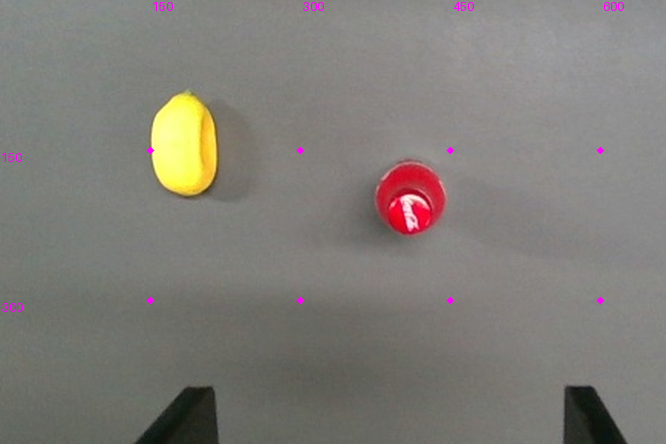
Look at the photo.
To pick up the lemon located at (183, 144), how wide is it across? 5.4 centimeters
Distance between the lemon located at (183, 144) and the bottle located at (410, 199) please 23.2 centimeters
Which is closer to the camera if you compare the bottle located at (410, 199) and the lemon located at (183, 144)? the bottle
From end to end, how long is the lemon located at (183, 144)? 8.8 centimeters
